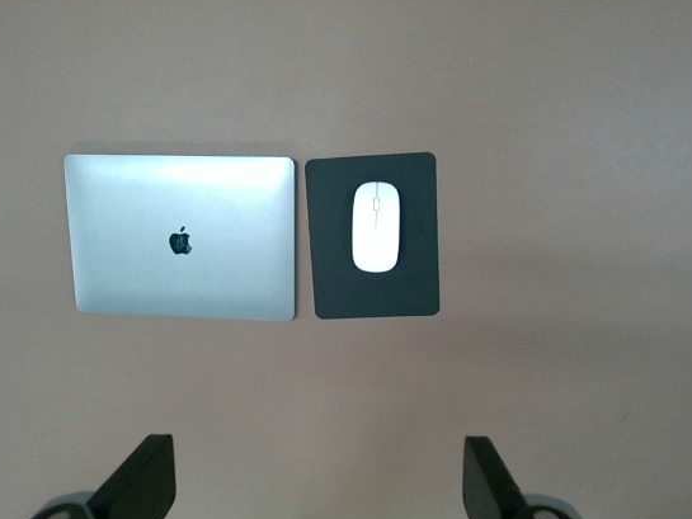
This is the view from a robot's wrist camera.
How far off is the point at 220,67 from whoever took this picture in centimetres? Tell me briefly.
It's about 61 cm away.

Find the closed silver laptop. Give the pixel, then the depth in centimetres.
180,235, 64 cm

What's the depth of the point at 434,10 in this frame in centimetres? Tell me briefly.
Maybe 59 cm.

